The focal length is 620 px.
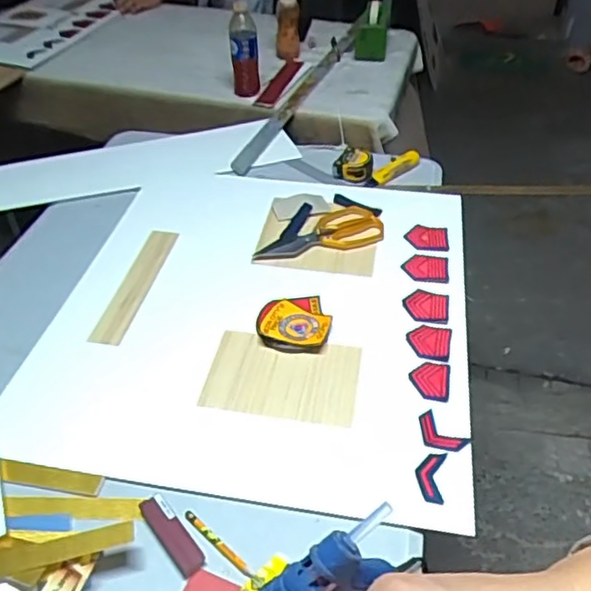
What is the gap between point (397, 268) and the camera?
3.234ft

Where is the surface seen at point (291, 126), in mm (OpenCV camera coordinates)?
(-8, -367, 1347)

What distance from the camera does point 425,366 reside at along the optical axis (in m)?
0.815

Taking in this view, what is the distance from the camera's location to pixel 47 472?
700 mm

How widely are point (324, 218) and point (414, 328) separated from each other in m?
0.287

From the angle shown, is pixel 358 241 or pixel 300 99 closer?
pixel 358 241

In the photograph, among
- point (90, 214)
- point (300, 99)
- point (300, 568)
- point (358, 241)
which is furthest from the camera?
point (300, 99)

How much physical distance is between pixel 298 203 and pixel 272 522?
23.33 inches

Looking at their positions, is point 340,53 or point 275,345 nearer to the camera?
point 275,345

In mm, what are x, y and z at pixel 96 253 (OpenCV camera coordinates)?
(-369, -78, 1147)

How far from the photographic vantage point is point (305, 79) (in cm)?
155.8

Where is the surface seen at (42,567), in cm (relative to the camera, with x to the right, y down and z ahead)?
(-24.2, 26.0, 59.4)

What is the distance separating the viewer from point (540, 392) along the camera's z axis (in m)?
1.730

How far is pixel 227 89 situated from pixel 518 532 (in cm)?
124.6

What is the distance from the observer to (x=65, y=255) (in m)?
1.107

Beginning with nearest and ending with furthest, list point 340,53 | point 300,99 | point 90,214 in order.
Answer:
point 90,214, point 300,99, point 340,53

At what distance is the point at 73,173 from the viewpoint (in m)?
1.204

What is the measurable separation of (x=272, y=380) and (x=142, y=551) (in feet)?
0.857

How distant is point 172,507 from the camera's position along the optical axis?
0.665 m

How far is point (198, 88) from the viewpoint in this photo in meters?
1.480

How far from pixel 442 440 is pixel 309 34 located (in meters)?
1.352

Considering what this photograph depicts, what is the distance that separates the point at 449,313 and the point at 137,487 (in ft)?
1.588

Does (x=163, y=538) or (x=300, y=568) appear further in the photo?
(x=163, y=538)
